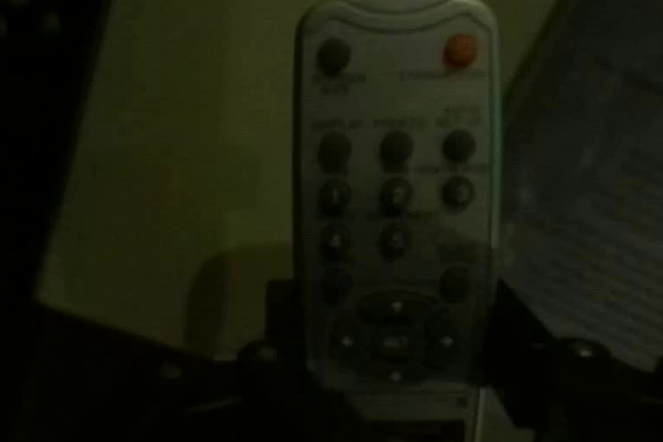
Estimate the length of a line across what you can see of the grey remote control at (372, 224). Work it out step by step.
Real size ~ 4.5 cm
Endpoints: (294, 224), (497, 224)
Size in pixels = 497 - 294 = 203 px
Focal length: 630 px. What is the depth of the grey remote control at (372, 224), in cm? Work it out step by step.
Distance from the camera = focal length * real size / size in pixels = 630 * 4.5 / 203 = 14.0 cm
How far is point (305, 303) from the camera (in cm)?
14.3
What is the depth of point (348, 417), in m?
0.097
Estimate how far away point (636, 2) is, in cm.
16.8
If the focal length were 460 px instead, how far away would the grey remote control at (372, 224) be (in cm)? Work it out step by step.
Distance from the camera = focal length * real size / size in pixels = 460 * 4.5 / 203 = 10.2 cm
